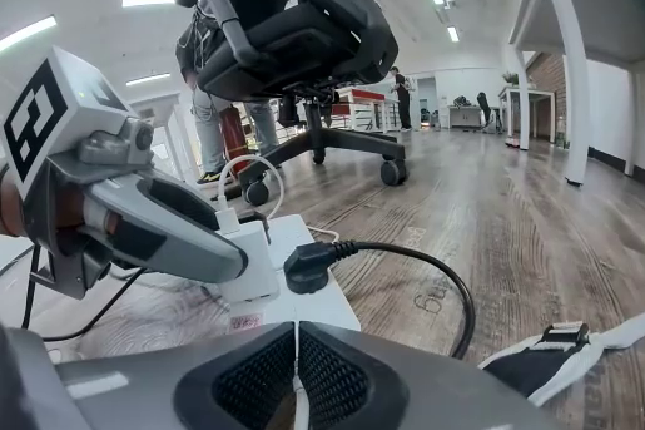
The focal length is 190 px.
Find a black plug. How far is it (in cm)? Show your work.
Position in the image: (307, 265)
Endpoints: (290, 289), (331, 244)
Size in the image = √((331 − 290)² + (289 − 244)²) = 61 px
Real size ≈ 4.7 cm
Distance from the camera = focal length × real size / size in the image = 190 × 4.7 / 61 = 14.6 cm
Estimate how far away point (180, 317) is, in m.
0.17
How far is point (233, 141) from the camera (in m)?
0.98
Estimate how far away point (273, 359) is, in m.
0.08
